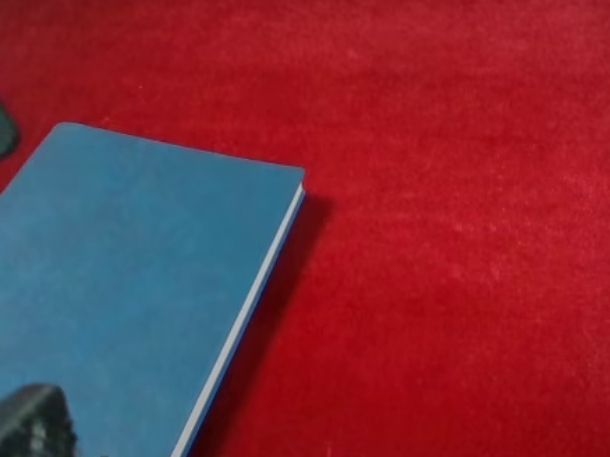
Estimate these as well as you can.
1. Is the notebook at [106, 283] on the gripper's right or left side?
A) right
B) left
B
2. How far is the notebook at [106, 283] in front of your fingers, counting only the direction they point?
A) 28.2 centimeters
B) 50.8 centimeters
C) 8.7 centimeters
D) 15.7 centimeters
A
